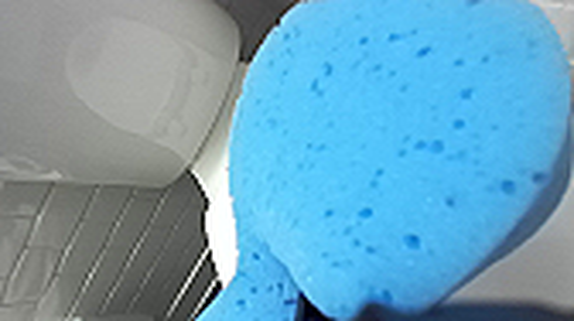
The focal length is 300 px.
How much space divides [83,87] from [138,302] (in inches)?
30.28

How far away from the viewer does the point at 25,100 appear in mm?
352

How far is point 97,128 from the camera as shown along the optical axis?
1.331ft

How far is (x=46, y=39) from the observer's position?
0.34 m

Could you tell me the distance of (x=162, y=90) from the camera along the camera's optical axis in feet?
1.41

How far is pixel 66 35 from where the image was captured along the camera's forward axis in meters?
0.35

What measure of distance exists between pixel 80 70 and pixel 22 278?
565 mm

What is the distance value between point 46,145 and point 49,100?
6.4 centimetres

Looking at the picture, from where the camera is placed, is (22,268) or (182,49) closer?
(182,49)

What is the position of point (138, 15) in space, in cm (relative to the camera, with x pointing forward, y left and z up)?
(38.3, 18.1, 19.1)

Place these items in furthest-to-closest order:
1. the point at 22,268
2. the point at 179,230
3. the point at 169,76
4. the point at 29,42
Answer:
the point at 179,230 → the point at 22,268 → the point at 169,76 → the point at 29,42

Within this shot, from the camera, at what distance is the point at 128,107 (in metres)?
0.41

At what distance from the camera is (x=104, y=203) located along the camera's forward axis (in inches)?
26.75

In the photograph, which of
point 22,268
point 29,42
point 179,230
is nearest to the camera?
point 29,42

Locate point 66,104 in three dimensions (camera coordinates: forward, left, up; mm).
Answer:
(373, 267, 75)

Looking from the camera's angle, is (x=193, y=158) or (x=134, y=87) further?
(x=193, y=158)

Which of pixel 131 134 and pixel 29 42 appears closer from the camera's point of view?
pixel 29 42

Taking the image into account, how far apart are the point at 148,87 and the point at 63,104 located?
104 millimetres

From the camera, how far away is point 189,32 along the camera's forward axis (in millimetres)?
430

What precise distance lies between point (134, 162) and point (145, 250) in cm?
46.0

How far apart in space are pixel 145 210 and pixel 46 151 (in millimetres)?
386

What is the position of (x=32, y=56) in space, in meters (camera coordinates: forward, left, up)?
(0.338, 0.281, 0.122)

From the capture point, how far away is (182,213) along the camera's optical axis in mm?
840
